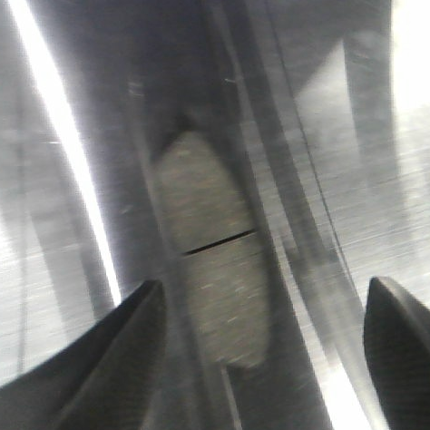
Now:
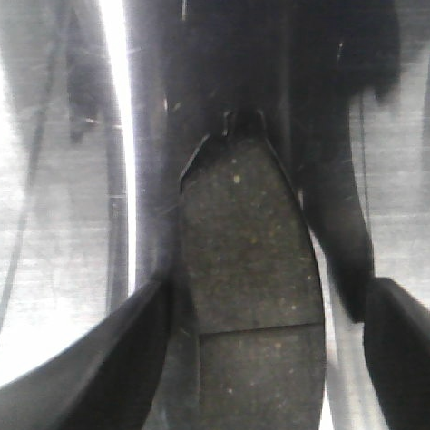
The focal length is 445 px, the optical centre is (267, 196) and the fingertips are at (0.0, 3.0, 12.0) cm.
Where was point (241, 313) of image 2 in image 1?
[203, 234]
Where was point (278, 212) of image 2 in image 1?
[211, 166]
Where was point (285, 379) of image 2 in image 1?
[238, 270]
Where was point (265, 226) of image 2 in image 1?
[205, 177]
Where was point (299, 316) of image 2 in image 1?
[238, 228]
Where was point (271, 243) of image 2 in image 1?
[211, 186]
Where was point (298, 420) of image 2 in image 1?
[251, 295]
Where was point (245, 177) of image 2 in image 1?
[186, 151]
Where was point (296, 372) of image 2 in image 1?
[243, 264]
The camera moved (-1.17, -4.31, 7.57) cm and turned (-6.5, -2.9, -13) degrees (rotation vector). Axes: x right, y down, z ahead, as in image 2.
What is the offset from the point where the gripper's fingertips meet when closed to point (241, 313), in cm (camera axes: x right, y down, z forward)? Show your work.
In image 1: (203, 234)
Lens distortion: small
With the camera's turn undone = (203, 234) rotated by (6.5, 2.9, 13) degrees = (225, 171)
Parallax in y = 171 - 313 = -142 px
Pixels from centre = 171 - 196 = -25 px
Depth = (focal length * move down - pixels from centre * move ahead) / parallax = (445 * (-4.31) - (-25) * 7.57) / (-142) = (-1917.95 - (-189.25)) / (-142) = -1728.7 / (-142) = 12.2 cm
Right of the camera = (x - centre x) * depth / focal length = (241 - 267) * 12.2 / 445 = -0.7 cm
Down from the camera = (y - centre y) * depth / focal length = (313 - 196) * 12.2 / 445 = 3.2 cm
From the fingertips = (right, down, depth) - fingertips = (-0.7, 3.2, 12.2) - (0.0, 3.0, 12.0) = (-0.7, 0.2, 0.2) cm
Would closing now pinch that exact spot? yes
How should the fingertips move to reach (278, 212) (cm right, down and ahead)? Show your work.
In image 1: (211, 166)
Lens distortion: small
With the camera's turn undone = (211, 166) rotated by (6.5, 2.9, 13) degrees = (247, 106)
Parallax in y = 106 - 212 = -106 px
Pixels from centre = 106 - 196 = -90 px
Depth = (focal length * move down - pixels from centre * move ahead) / parallax = (445 * (-4.31) - (-90) * 7.57) / (-106) = (-1917.95 - (-681.3)) / (-106) = -1236.65 / (-106) = 11.7 cm
Right of the camera = (x - centre x) * depth / focal length = (278 - 267) * 11.7 / 445 = 0.3 cm
Down from the camera = (y - centre y) * depth / focal length = (212 - 196) * 11.7 / 445 = 0.4 cm
From the fingertips = (right, down, depth) - fingertips = (0.3, 0.4, 11.7) - (0.0, 3.0, 12.0) = (0.3, -2.6, -0.3) cm
Would closing now pinch that exact spot? no
